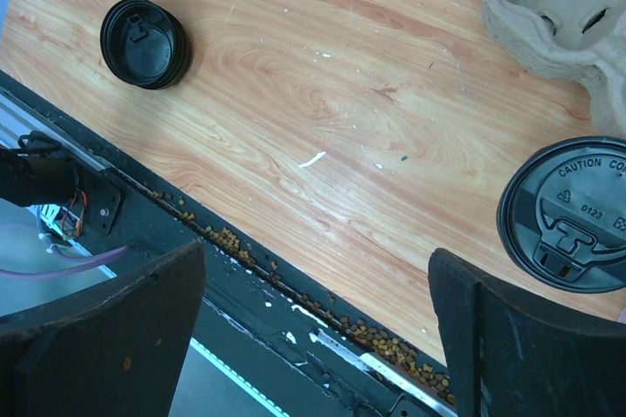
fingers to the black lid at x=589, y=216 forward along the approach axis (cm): 4.5
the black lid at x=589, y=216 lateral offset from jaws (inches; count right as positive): 5.8
